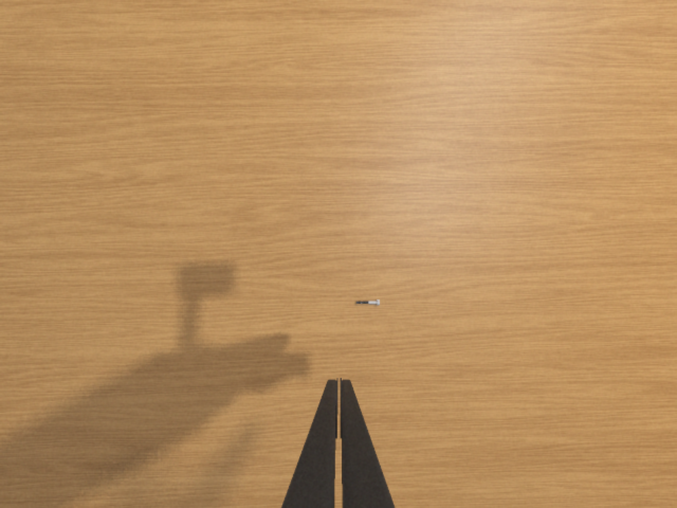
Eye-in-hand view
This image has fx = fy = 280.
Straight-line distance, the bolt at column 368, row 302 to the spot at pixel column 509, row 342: 14 centimeters.
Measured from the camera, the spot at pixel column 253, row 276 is 26 centimeters away.
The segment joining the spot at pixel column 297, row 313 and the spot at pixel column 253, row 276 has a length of 6 centimeters.
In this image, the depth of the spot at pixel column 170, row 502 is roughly 28 centimeters.
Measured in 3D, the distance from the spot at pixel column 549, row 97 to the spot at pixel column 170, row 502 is 53 centimeters.
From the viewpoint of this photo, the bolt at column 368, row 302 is 26 centimeters away.
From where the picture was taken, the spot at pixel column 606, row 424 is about 28 centimeters away.
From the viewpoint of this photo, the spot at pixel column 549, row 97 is 25 centimeters away.
